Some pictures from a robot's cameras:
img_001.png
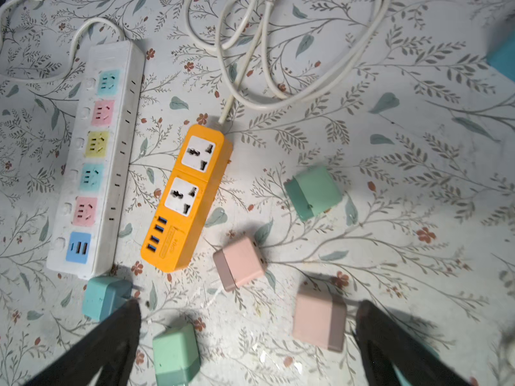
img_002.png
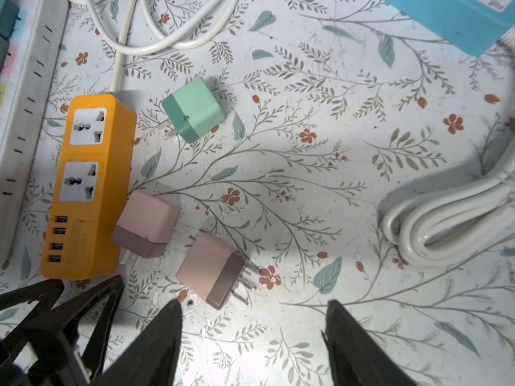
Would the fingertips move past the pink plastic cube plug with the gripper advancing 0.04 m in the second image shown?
No
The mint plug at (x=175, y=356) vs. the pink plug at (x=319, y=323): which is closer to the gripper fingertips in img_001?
The pink plug
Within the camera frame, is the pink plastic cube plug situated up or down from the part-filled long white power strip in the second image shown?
Down
